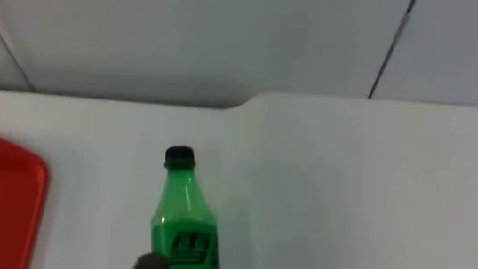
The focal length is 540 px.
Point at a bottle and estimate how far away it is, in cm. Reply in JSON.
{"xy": [182, 224], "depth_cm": 48.5}
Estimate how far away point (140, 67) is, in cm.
59.1
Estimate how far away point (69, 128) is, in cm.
61.0
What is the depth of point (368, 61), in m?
0.533
